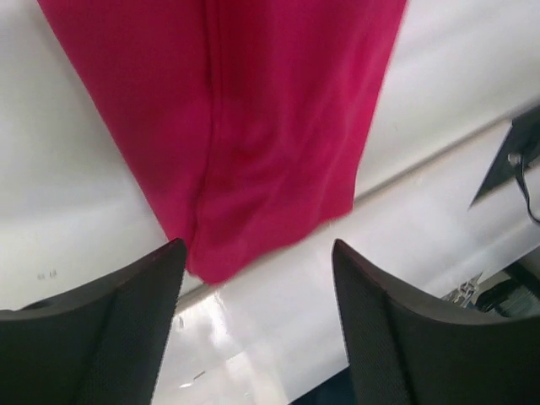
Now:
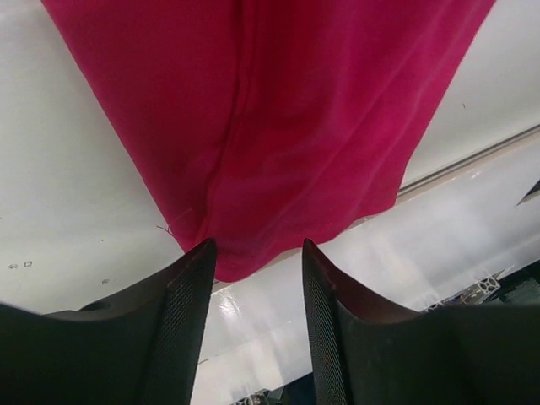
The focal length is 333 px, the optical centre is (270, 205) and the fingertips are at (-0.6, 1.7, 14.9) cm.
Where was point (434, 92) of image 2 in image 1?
[362, 117]
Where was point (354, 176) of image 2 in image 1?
[310, 186]
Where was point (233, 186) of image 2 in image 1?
[216, 200]
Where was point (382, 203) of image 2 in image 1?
[341, 209]
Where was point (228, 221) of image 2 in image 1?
[214, 230]
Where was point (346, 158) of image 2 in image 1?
[301, 172]
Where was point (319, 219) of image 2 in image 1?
[287, 223]
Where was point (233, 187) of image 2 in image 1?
[216, 201]
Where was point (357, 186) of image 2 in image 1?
[314, 194]
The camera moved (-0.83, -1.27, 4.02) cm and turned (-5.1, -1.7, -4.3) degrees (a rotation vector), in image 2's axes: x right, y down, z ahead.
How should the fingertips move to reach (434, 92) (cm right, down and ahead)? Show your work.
Match in image 1: (362, 117)
Lens distortion: small
With the camera's turn undone = (362, 117) rotated by (5.1, 1.7, 4.3) degrees = (383, 91)
Parallax in x = 383 - 434 = -51 px
Pixels from centre = 383 - 270 = 113 px
Depth = (focal length · move right - pixels from centre · move ahead) / parallax = (333 · (-0.83) - 113 · 4.02) / (-51) = (-276.39 - 454.26) / (-51) = -730.65 / (-51) = 14.3 cm
Right of the camera = (x - centre x) · depth / focal length = (434 - 270) · 14.3 / 333 = 7.0 cm
Down from the camera = (y - centre y) · depth / focal length = (92 - 205) · 14.3 / 333 = -4.9 cm
Offset = (right, down, depth) - fingertips = (7.0, -4.9, 14.3) - (-0.6, 1.7, 14.9) = (7.6, -6.6, -0.6) cm
Would the fingertips close on that exact spot? no
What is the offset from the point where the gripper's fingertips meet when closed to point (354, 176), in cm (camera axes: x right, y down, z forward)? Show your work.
Match in image 1: (310, 186)
Lens distortion: small
With the camera's turn undone = (310, 186) rotated by (5.1, 1.7, 4.3) degrees = (323, 159)
Parallax in x = 323 - 354 = -31 px
Pixels from centre = 323 - 270 = 53 px
Depth = (focal length · move right - pixels from centre · move ahead) / parallax = (333 · (-0.83) - 53 · 4.02) / (-31) = (-276.39 - 213.06) / (-31) = -489.45 / (-31) = 15.8 cm
Right of the camera = (x - centre x) · depth / focal length = (354 - 270) · 15.8 / 333 = 4.0 cm
Down from the camera = (y - centre y) · depth / focal length = (176 - 205) · 15.8 / 333 = -1.4 cm
Offset = (right, down, depth) - fingertips = (4.0, -1.4, 15.8) - (-0.6, 1.7, 14.9) = (4.6, -3.1, 0.9) cm
Would the fingertips close on that exact spot? no
